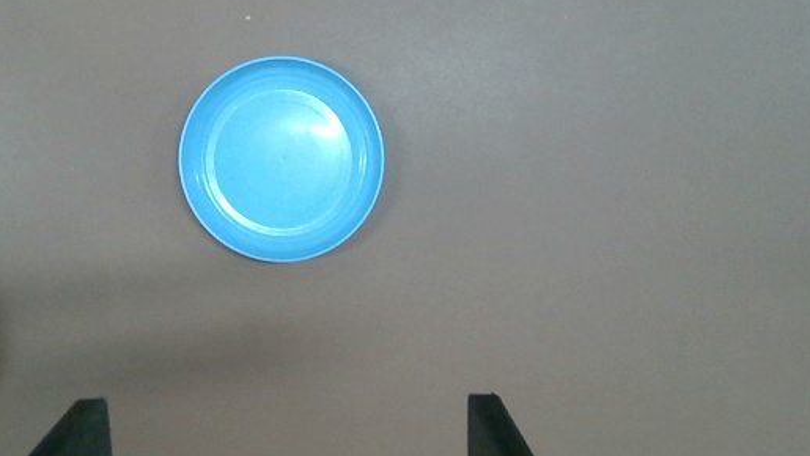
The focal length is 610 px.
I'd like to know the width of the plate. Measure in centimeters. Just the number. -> 19.4
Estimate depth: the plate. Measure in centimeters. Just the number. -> 59.5
